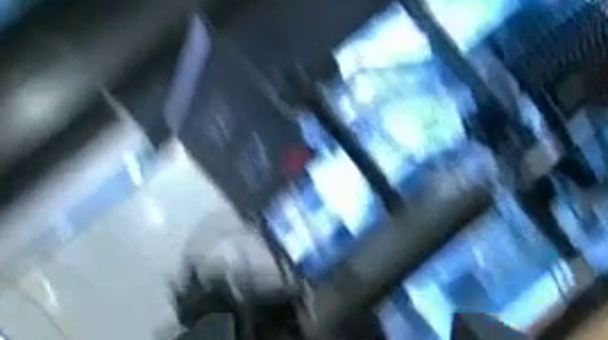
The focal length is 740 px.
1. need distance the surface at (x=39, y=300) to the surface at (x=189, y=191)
0.8 metres.
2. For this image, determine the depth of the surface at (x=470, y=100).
3.0 metres.
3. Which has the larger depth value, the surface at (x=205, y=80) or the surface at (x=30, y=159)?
The surface at (x=30, y=159).
